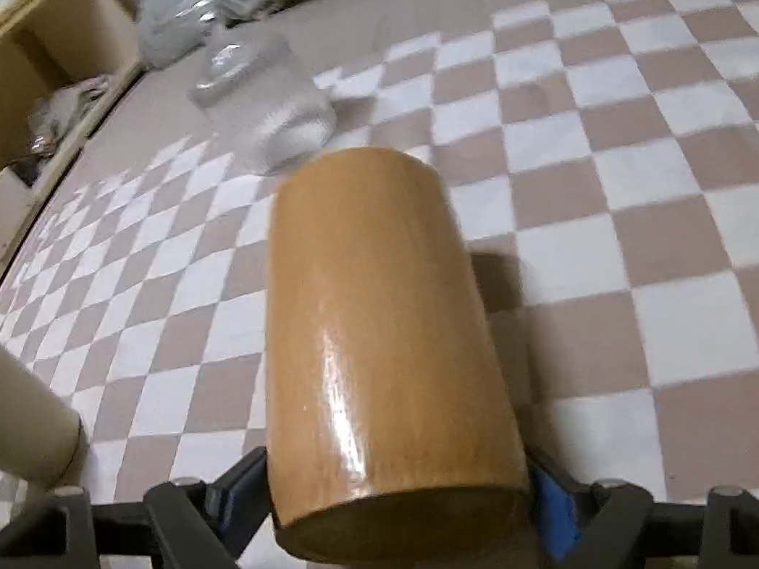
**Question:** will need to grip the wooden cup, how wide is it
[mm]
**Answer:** 57

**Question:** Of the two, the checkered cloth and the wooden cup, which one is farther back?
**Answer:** checkered cloth

